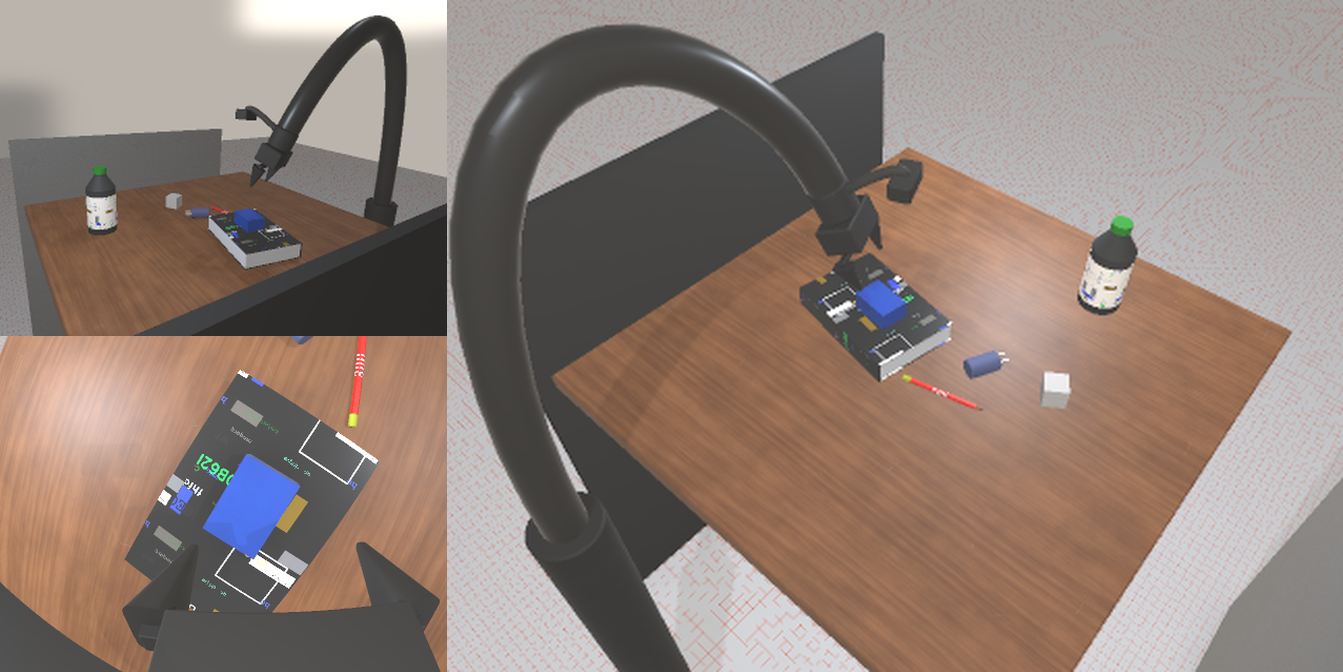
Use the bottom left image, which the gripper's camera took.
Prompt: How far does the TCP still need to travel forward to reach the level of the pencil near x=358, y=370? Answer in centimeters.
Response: Approx. 15.7 centimeters.

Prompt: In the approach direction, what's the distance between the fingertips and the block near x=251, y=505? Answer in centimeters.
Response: Approx. 7.0 centimeters.

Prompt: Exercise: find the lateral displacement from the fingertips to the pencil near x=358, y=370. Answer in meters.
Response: 0.082 meters right.

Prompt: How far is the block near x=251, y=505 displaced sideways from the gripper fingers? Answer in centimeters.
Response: 1.5 centimeters left.

